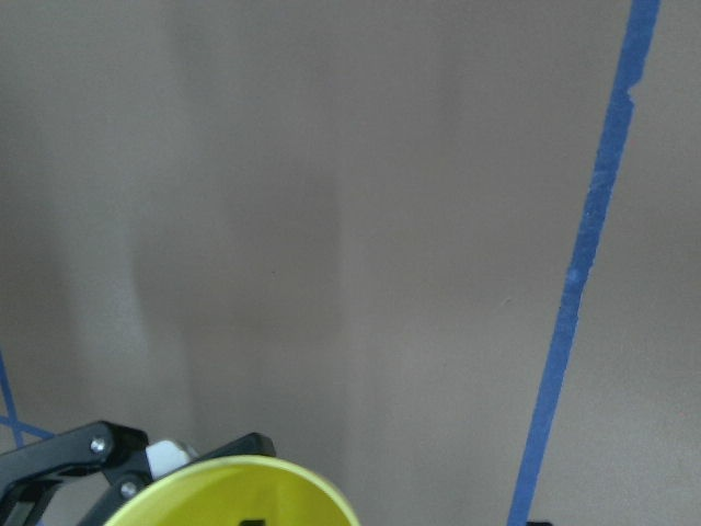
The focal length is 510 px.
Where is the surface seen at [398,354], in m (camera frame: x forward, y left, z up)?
(0.277, -0.027, -0.050)

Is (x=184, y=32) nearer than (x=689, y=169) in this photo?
No

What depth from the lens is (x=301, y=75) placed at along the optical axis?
9.50 inches

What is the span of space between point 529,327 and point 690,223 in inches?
3.20

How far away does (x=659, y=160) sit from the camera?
0.677 feet

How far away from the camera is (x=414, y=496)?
1.004ft

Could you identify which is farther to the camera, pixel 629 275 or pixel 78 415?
pixel 78 415

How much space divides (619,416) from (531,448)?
0.047 m

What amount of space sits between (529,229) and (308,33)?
0.136 m

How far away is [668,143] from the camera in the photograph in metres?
0.203

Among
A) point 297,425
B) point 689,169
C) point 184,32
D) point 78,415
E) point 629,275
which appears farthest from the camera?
point 78,415

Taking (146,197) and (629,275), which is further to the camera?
(146,197)

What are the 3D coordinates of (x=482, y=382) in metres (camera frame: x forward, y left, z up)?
(0.266, -0.070, -0.063)

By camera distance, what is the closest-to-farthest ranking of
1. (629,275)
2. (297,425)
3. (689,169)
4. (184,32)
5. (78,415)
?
(689,169), (629,275), (184,32), (297,425), (78,415)

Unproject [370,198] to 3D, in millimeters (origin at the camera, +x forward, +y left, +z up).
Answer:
(251, -11, 31)

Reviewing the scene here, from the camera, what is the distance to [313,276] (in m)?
0.277

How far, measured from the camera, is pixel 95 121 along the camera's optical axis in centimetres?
28.7

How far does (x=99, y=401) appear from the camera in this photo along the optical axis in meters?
0.370

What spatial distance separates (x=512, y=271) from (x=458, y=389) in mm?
73

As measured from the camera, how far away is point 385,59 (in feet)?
0.745

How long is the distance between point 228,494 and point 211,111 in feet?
0.601

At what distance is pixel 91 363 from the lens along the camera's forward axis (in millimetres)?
358

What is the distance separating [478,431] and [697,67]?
19.7 cm
